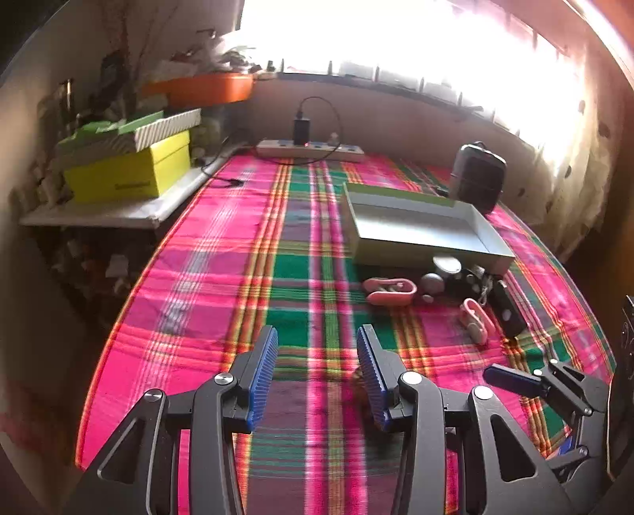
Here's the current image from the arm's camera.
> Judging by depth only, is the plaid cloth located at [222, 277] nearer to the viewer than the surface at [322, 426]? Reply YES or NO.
NO.
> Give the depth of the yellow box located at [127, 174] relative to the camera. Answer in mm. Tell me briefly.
Depth: 313 mm.
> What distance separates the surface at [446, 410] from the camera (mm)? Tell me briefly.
I'd say 61 mm.
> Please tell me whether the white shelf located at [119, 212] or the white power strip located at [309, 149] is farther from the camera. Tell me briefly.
The white power strip is more distant.
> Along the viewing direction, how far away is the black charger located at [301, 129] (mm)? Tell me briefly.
Looks like 511 mm.
